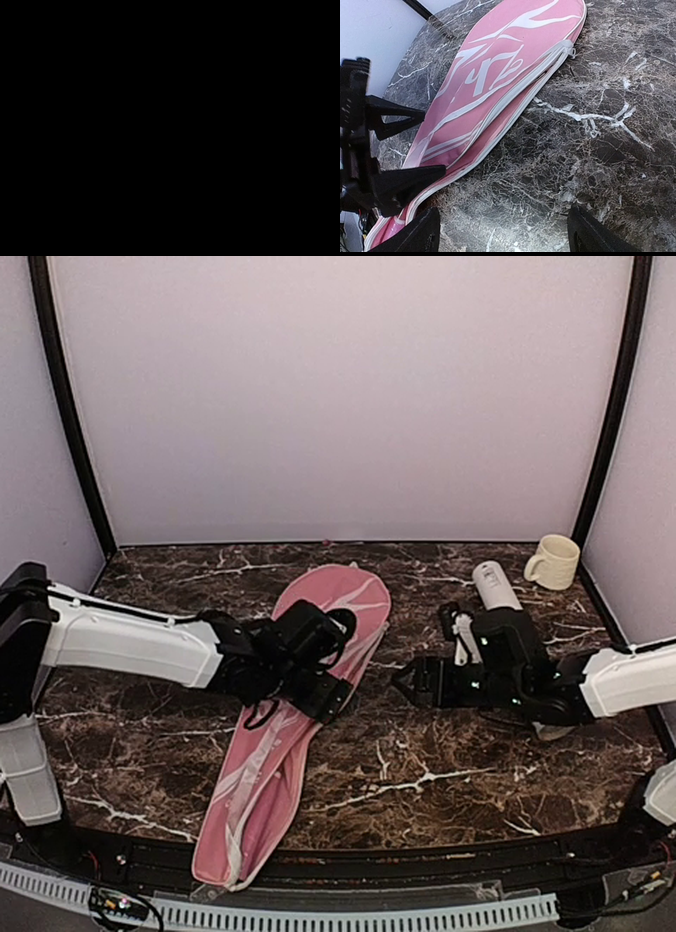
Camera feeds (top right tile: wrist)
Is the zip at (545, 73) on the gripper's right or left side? right
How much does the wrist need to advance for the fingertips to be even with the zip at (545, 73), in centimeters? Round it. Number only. 15
